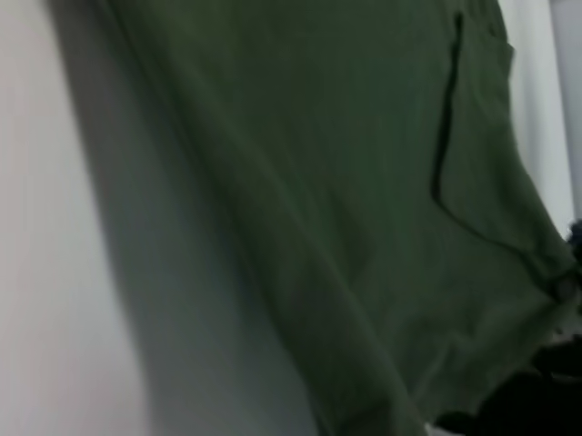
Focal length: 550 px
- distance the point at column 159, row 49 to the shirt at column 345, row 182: 14.0 centimetres
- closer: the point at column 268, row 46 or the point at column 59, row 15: The point at column 59, row 15
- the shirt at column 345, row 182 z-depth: 30.9 centimetres
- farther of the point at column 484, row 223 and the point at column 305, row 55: The point at column 484, row 223
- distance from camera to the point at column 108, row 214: 18.8 centimetres
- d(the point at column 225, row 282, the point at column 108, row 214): 6.2 centimetres
